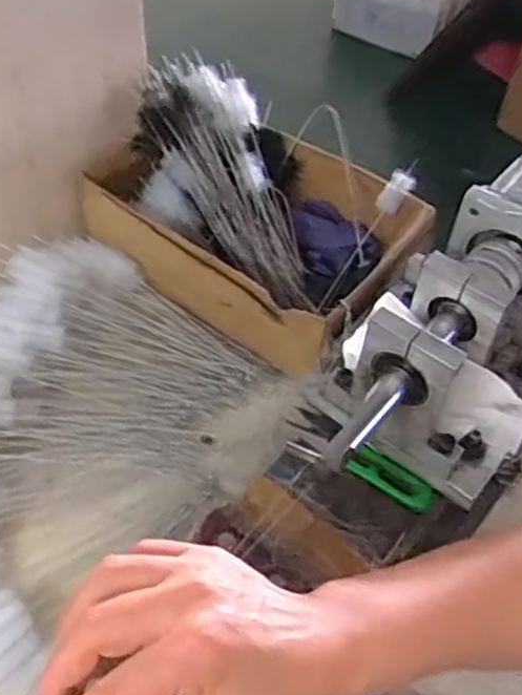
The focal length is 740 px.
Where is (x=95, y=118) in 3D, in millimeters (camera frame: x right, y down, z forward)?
(-155, -214, 676)

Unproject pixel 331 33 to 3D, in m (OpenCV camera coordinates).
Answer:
(0.255, -1.137, 2.611)

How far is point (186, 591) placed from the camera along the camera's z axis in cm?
31.5

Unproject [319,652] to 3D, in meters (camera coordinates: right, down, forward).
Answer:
(0.025, 0.128, 0.325)

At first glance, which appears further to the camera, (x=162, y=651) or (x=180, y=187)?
(x=180, y=187)

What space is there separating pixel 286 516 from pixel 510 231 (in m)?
0.255

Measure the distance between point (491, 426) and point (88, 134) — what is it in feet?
1.427

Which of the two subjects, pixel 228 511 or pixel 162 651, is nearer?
pixel 162 651

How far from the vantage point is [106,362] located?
616 millimetres

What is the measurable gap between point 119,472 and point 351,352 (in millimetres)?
199

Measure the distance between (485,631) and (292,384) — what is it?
0.972ft

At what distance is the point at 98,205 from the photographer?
25.96 inches

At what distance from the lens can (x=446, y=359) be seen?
441 mm

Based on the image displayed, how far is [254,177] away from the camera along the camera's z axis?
2.221 ft

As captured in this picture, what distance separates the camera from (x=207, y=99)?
2.279 feet

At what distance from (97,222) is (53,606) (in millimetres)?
329

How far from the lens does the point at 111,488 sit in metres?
0.567

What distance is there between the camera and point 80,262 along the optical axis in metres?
0.656

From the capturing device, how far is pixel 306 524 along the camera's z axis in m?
0.515

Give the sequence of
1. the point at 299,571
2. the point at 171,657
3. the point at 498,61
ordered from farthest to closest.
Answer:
1. the point at 498,61
2. the point at 299,571
3. the point at 171,657

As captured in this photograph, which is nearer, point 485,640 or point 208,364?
point 485,640

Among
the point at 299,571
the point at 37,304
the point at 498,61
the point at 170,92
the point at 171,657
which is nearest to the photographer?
the point at 171,657

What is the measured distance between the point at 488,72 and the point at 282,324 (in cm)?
203.4
